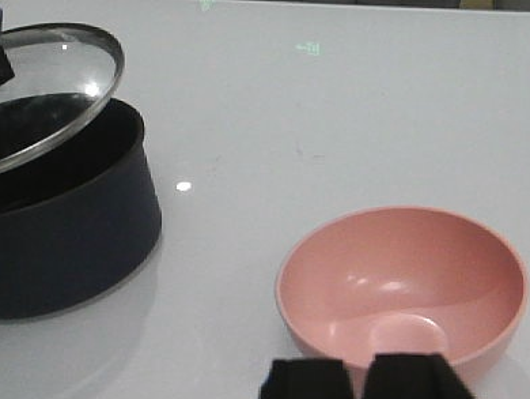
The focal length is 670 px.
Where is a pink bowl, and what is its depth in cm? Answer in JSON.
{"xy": [398, 279], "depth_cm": 41.3}
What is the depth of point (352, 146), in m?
0.597
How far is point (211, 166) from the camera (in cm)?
58.3
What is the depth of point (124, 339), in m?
0.416
